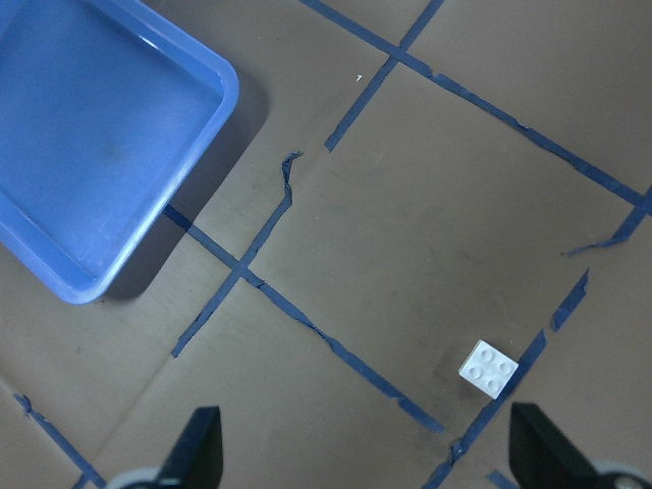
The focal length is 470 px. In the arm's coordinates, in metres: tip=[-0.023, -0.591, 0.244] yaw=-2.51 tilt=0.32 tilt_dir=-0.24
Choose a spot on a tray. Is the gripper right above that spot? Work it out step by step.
Tray: pixel (116, 101)
Spot straight below the gripper: (405, 357)
Gap right in the image ≈ -0.282 m
Gap up in the image ≈ 0.255 m
Image right, in the arm's axes = (cos(yaw), sin(yaw)) = (cos(-2.51), sin(-2.51)) = (-0.807, -0.590)
Image up, in the arm's axes = (-sin(yaw), cos(yaw)) = (0.590, -0.807)
Move = gap right × image right + gap up × image up = -0.282 × (-0.807, -0.590) + 0.255 × (0.590, -0.807) = (0.378, -0.039) m
New position = tip + move = (-0.023, -0.591) + (0.378, -0.039) = (0.355, -0.630) m
Length of the move = √(0.378² + (-0.039)²) = 0.380 m
Lined up (within 0.02 m)? 0.380 ≥ 0.02, so no
